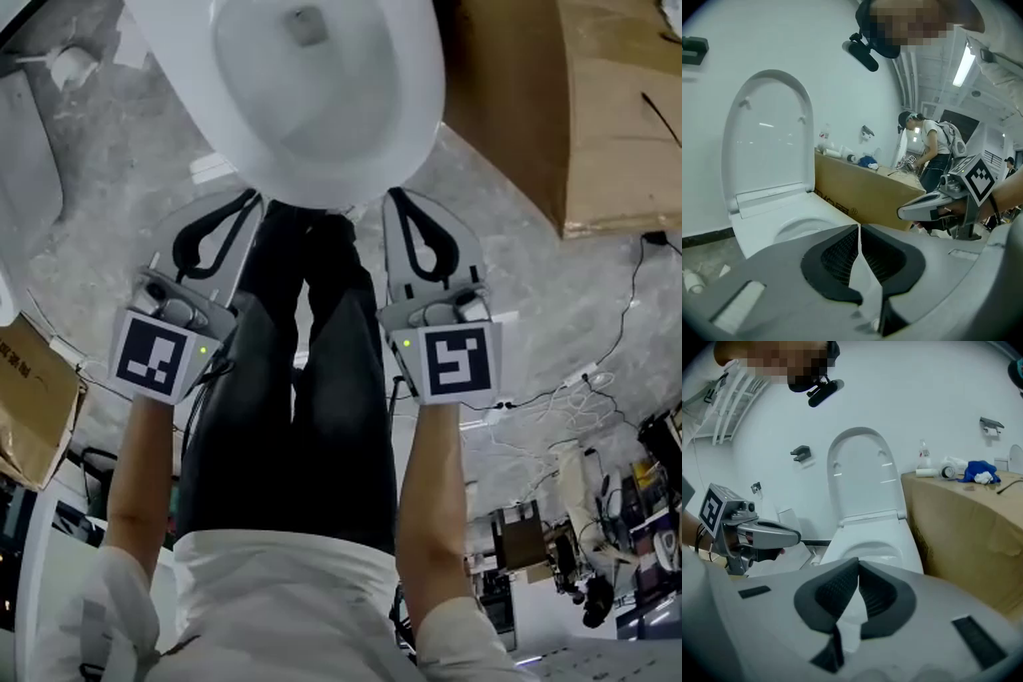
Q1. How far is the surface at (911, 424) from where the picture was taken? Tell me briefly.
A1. Somewhere near 49.1 cm.

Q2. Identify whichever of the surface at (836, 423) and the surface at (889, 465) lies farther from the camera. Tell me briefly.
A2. The surface at (836, 423).

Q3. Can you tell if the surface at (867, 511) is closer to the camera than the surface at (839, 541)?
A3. No.

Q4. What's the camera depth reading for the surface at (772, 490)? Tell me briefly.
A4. Roughly 118.0 cm.

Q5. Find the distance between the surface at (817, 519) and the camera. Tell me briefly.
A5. Close to 109.8 cm.

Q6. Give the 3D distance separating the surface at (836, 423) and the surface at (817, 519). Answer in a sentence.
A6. That's roughly 95.1 cm.

